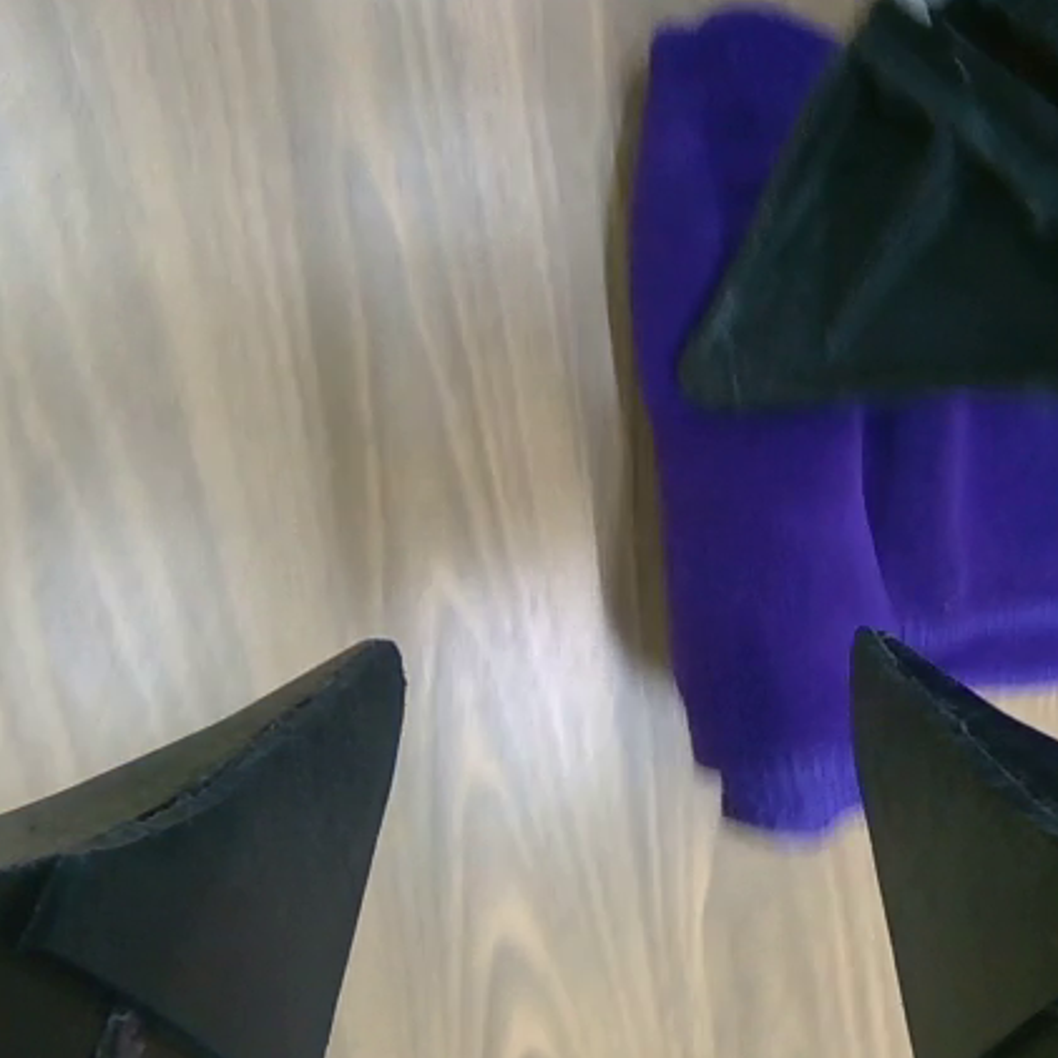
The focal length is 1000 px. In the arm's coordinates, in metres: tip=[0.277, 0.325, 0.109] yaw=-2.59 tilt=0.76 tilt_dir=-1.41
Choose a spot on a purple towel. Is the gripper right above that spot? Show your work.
Purple towel: at (1041, 539)
Going straight down, the gripper lands at: (512, 554)
Error right in the picture ≈ 0.138 m
Error up in the picture ≈ -0.005 m
Picture right, in the arm's axes = (cos(yaw), sin(yaw)) = (cos(-2.59), sin(-2.59)) = (-0.852, -0.524)
Picture up, in the arm's axes = (-sin(yaw), cos(yaw)) = (0.524, -0.852)
Move = error right × picture right + error up × picture up = 0.138 × (-0.852, -0.524) + (-0.005) × (0.524, -0.852) = (-0.120, -0.068) m
Goal = tip + move = (0.277, 0.325) + (-0.120, -0.068) = (0.157, 0.257) m
Length of the move = √((-0.120)² + (-0.068)²) = 0.138 m
Lined up (within 0.02 m)? 0.138 ≥ 0.02, so no
